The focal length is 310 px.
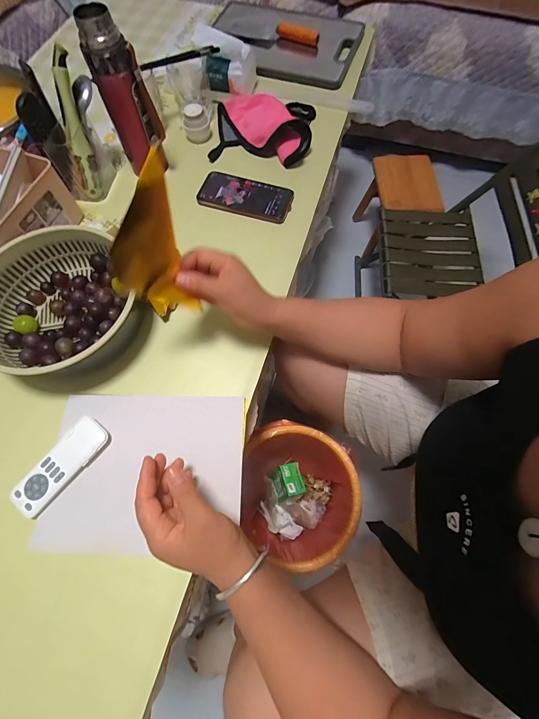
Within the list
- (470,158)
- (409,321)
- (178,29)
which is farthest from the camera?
(470,158)

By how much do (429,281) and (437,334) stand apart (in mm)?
519

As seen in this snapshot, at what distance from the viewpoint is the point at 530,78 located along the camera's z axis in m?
0.97

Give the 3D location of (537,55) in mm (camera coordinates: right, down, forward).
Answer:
(796, -904, 926)

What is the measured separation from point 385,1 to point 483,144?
57.7cm

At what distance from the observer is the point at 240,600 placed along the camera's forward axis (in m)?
0.29

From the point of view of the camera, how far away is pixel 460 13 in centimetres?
93.1

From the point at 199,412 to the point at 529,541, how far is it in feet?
1.15

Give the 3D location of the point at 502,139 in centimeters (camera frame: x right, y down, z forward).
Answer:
(85.6, -80.7, 114.3)

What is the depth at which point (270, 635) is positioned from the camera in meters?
0.28

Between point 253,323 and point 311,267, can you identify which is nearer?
point 253,323

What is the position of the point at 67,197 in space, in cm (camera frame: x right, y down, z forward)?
(-34.3, -27.4, 52.9)

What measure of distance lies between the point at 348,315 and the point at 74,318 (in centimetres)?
39.5

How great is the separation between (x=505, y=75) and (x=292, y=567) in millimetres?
1501

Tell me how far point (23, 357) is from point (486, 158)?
5.335 ft

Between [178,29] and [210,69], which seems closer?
[210,69]

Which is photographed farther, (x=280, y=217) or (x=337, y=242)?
(x=337, y=242)

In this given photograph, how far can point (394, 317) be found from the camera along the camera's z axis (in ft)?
1.33

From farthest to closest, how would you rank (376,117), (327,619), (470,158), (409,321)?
(470,158), (376,117), (409,321), (327,619)

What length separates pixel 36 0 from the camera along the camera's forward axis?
109.0 centimetres

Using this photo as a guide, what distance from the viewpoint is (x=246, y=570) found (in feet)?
0.99

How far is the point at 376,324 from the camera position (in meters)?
0.41

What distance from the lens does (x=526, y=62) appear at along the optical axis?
37.18 inches
